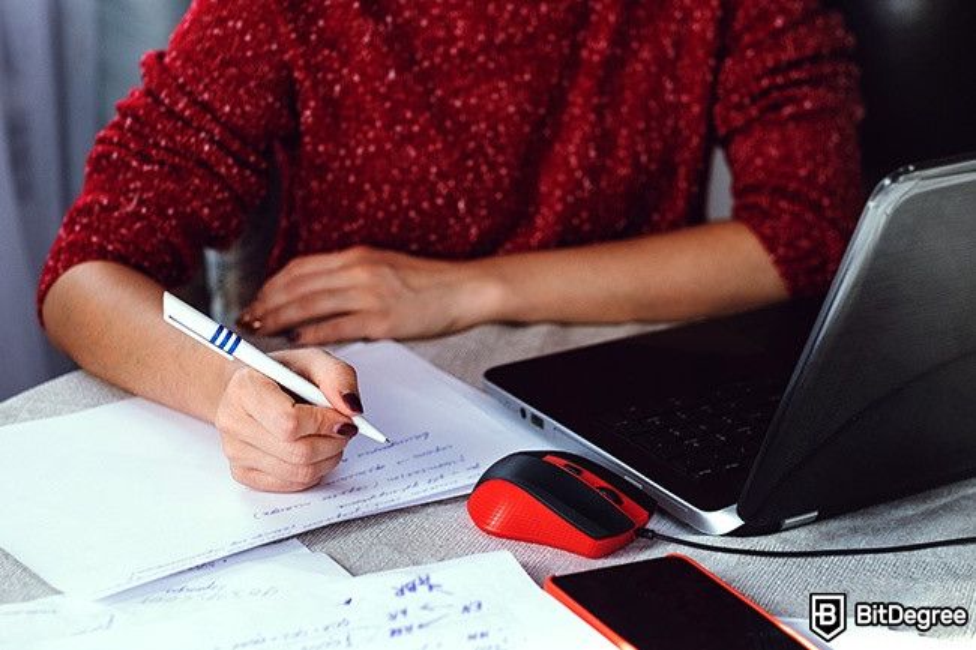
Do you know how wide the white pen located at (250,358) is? The breadth of the white pen located at (250,358) is about 0.009 metres.
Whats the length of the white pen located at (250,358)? The longest side of the white pen located at (250,358) is approximately 0.139 metres.
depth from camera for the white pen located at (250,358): From where the picture was taken, the white pen located at (250,358) is about 1.073 metres away.
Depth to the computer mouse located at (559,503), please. The distance between the camera and the computer mouse located at (559,503) comes out to 1.022 metres.
